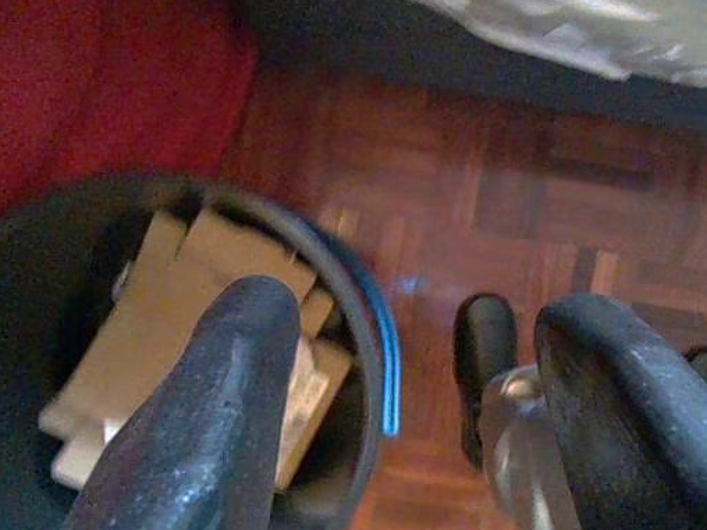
<question>Determine whether point (458, 290) is positioned at a distance of less than 29 cm from the camera.</question>
<answer>No</answer>
<question>From this vantage point, how far off is point (166, 388)?</question>
<answer>6.7 cm</answer>
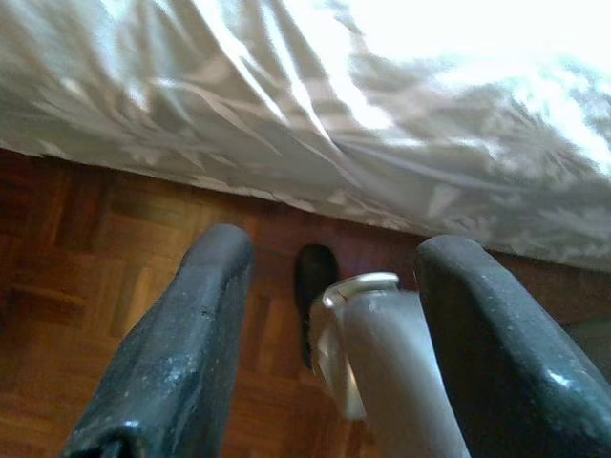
<question>Determine whether point (406, 110) is positioned at a distance of less than 10 cm from the camera.</question>
<answer>No</answer>
<question>From this vantage point, how far off is point (477, 210)?</question>
<answer>34.0 cm</answer>
